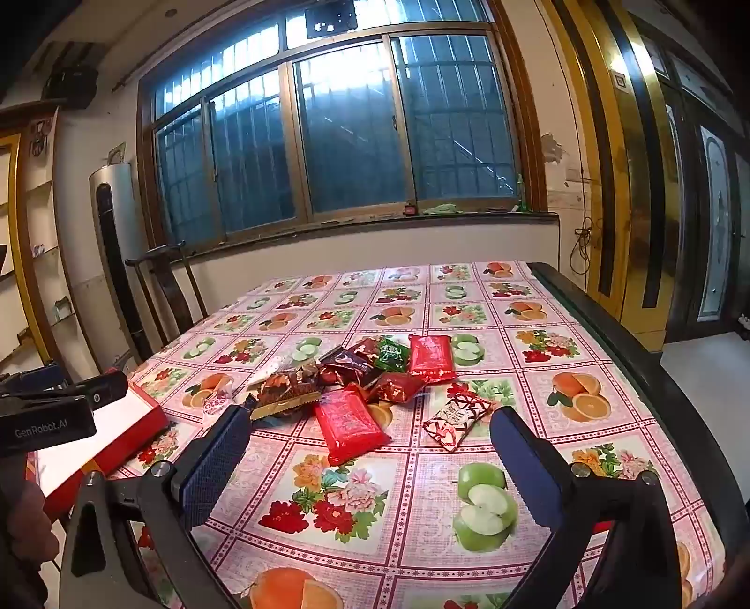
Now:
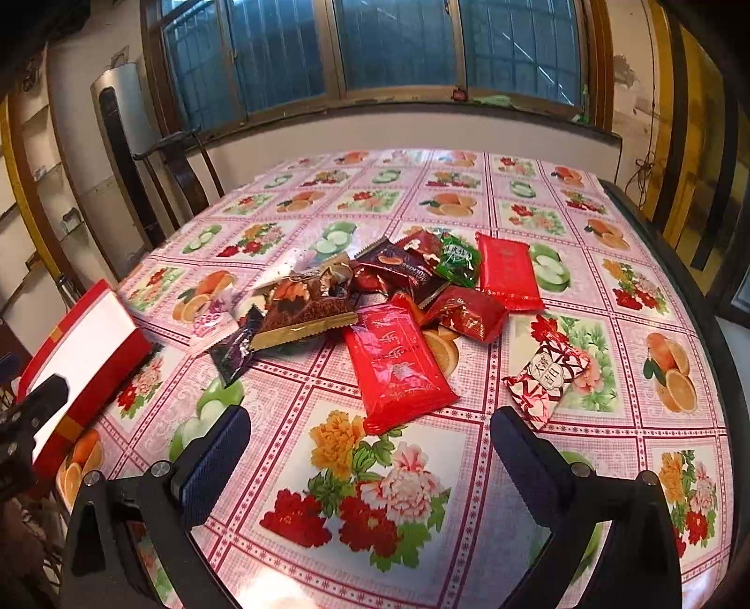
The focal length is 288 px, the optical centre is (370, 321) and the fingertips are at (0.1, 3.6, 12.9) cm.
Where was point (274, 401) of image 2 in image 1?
[268, 452]
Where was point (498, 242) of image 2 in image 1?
[424, 339]
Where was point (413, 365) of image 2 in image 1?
[359, 421]
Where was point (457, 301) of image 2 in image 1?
[387, 380]
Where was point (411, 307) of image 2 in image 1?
[359, 389]
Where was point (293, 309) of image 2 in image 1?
[279, 392]
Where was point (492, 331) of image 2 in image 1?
[413, 396]
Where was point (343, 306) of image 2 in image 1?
[312, 388]
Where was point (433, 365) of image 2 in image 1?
[374, 422]
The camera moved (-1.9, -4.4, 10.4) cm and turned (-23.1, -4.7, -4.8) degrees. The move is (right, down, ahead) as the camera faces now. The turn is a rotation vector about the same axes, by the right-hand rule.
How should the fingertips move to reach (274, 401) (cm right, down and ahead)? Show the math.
Same point in image 1: (268, 452)
Lens distortion: too large to triangulate
Depth ≈ 18.6 cm
Right of the camera ≈ -6.6 cm
Down from the camera ≈ 5.5 cm
Offset = (right, down, depth) − fingertips = (-6.6, 5.5, 18.6) − (0.1, 3.6, 12.9) = (-6.7, 1.9, 5.7) cm
Between the fingers? no
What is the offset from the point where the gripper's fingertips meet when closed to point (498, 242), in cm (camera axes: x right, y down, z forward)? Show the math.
Same point in image 1: (424, 339)
Lens distortion: too large to triangulate
Depth ≈ 26.9 cm
Right of the camera ≈ 13.2 cm
Down from the camera ≈ -8.2 cm
Offset = (right, down, depth) − fingertips = (13.2, -8.2, 26.9) − (0.1, 3.6, 12.9) = (13.1, -11.8, 14.0) cm
Between the fingers? no
